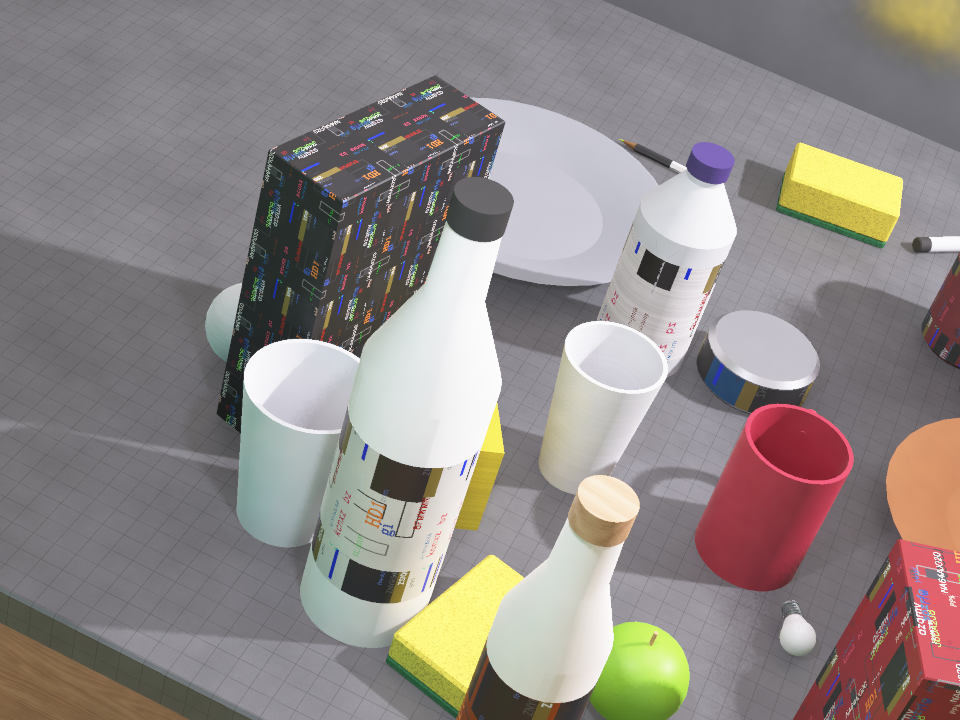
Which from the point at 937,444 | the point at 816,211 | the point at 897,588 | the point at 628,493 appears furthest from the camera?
the point at 816,211

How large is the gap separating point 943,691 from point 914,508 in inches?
14.23

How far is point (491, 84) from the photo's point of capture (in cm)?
150.8

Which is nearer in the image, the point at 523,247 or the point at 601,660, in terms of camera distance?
the point at 601,660

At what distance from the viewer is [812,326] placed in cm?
135.5

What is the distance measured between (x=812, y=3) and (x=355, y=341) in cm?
71.0

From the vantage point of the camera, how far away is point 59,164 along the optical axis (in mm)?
1279

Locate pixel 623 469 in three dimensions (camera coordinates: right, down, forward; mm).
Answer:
(97, 74, 1179)

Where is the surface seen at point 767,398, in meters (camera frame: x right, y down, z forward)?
(0.204, 0.027, 1.240)

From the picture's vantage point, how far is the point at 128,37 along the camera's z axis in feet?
4.678

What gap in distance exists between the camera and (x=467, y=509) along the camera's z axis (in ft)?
3.571

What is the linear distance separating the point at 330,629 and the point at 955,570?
35.1 centimetres

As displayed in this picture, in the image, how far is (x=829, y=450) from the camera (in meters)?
1.111

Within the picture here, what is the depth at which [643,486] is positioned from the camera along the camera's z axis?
117.1 cm

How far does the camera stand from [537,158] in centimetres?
143.0

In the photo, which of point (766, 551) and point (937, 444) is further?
point (937, 444)

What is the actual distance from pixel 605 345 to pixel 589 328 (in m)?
0.020

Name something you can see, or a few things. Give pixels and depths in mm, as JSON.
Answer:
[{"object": "cup", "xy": [286, 451], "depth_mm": 988}, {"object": "sponge", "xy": [840, 195], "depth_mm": 1442}]
